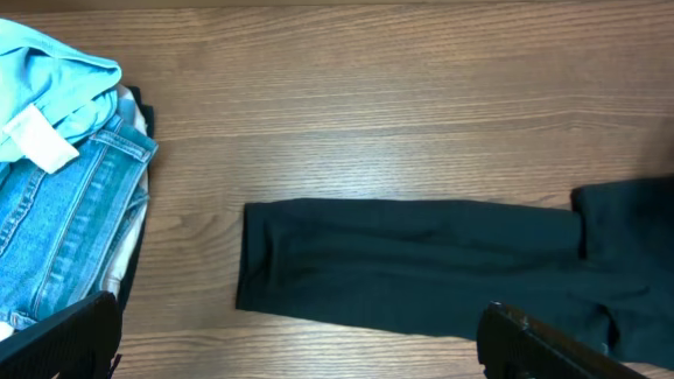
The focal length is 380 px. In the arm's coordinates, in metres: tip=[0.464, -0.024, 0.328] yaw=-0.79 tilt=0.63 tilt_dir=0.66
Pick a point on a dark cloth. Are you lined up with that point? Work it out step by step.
Dark cloth: at (387, 265)
Spot straight below the gripper: (274, 260)
Gap right in the image ≈ 0.128 m
Gap up in the image ≈ -0.004 m
Image right, in the arm's axes = (cos(yaw), sin(yaw)) = (cos(-0.79), sin(-0.79)) = (0.704, -0.710)
Image up, in the arm's axes = (-sin(yaw), cos(yaw)) = (0.710, 0.704)
Move = gap right · image right + gap up · image up = 0.128 · (0.704, -0.710) + (-0.004) · (0.710, 0.704) = (0.087, -0.094) m
Target = tip + move = (0.464, -0.024) + (0.087, -0.094) = (0.551, -0.118) m
Length of the move = √(0.087² + (-0.094)²) = 0.128 m
Lined up (within 0.02 m)? 0.128 ≥ 0.02, so no
